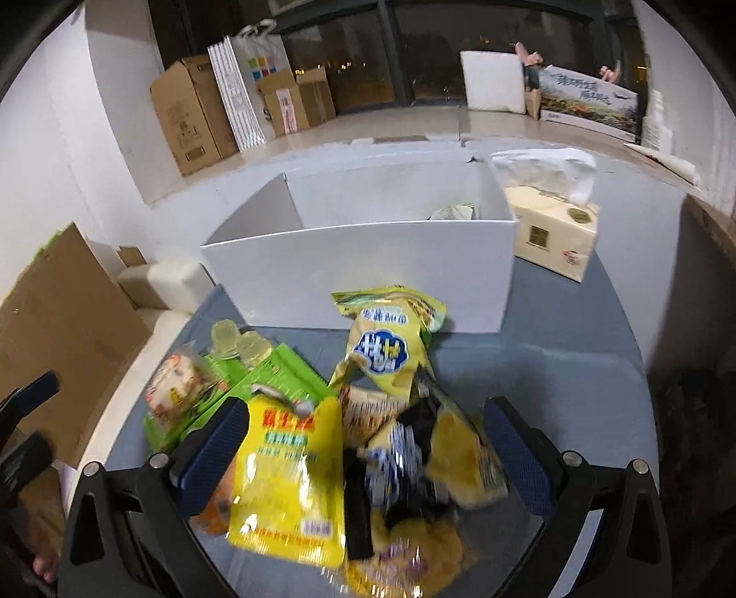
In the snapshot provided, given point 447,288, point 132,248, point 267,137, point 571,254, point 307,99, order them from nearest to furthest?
point 447,288 → point 571,254 → point 307,99 → point 267,137 → point 132,248

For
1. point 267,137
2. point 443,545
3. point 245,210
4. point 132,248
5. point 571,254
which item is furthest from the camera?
point 132,248

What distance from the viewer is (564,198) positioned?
0.810ft

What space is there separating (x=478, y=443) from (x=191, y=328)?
0.38m

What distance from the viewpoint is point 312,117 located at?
2.224ft

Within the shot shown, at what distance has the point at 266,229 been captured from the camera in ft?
1.15

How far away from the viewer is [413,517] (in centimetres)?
12.2

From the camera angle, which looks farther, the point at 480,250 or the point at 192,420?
the point at 192,420

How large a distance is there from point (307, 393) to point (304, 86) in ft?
2.75

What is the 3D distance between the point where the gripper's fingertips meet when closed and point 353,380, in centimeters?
10.4

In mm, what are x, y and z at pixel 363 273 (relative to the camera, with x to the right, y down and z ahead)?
(1, -36, 227)

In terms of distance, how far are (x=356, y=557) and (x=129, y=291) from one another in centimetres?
135.0

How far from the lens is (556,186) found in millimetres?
245

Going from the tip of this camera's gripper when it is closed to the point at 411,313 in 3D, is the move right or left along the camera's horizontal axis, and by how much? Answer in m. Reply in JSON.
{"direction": "right", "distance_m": 0.034}

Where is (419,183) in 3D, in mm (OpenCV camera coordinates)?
(77, -182, 345)

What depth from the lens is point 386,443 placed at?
139mm

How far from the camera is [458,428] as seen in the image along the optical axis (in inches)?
5.62

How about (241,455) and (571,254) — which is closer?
(241,455)

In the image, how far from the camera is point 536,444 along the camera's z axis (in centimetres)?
7.0

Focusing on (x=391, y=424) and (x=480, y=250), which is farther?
(x=480, y=250)

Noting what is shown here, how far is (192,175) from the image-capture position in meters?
0.69

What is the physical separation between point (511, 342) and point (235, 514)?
275mm

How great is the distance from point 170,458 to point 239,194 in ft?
2.05

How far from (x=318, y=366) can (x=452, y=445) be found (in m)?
0.16

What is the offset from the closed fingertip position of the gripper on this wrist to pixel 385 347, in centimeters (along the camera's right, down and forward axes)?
(1.5, -1.6, 6.9)

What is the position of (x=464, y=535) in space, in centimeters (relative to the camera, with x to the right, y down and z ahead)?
(6.8, 14.6, 14.0)

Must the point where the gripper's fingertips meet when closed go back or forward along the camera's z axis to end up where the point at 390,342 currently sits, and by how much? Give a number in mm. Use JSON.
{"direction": "forward", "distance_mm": 68}
